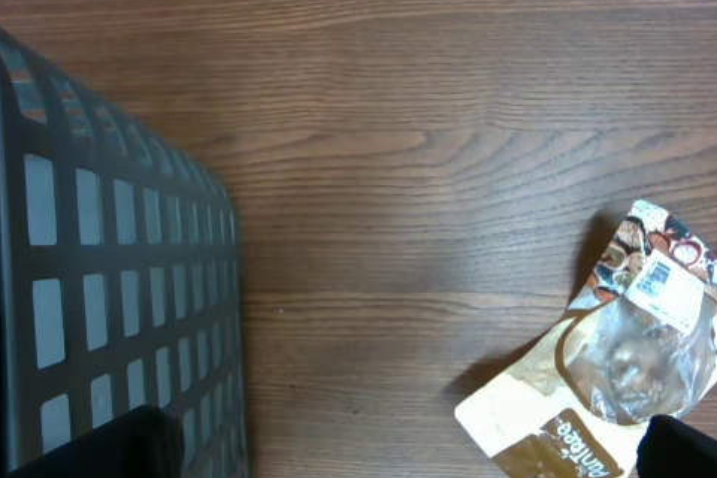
Q: What's the actual width across the white label seen at (666,292)? Tell me briefly.
A: roughly 0.048 m
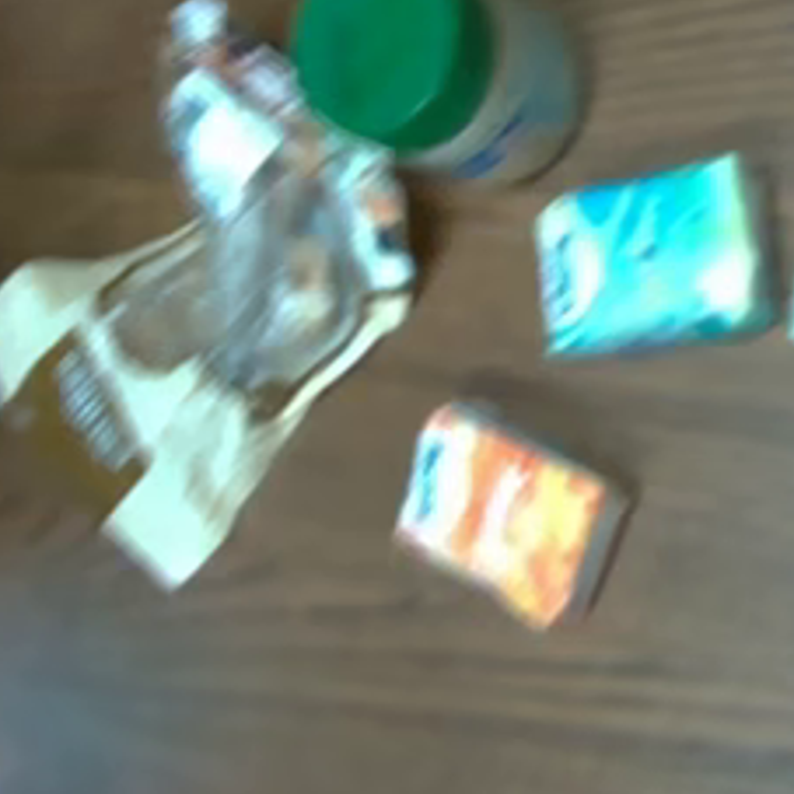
Q: What's the actual width across the snack bag seen at (512,515)? Tell me briefly.
A: roughly 0.076 m
